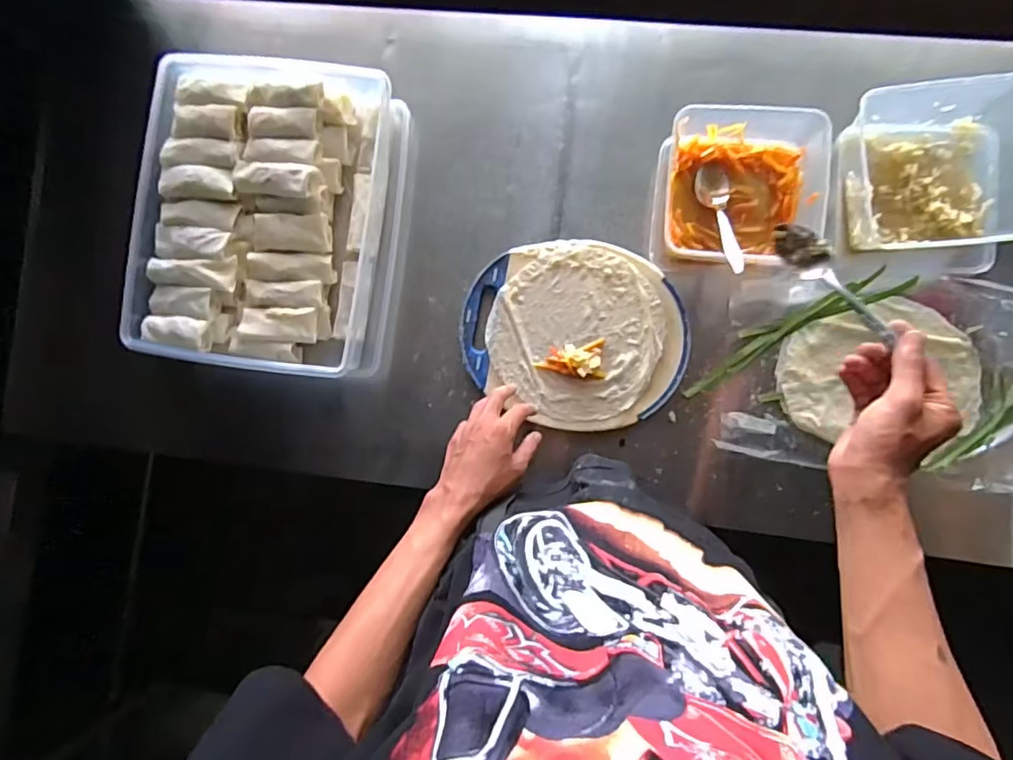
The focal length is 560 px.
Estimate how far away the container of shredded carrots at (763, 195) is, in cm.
63.0
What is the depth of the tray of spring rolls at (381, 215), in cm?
68.3
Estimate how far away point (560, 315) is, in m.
0.659
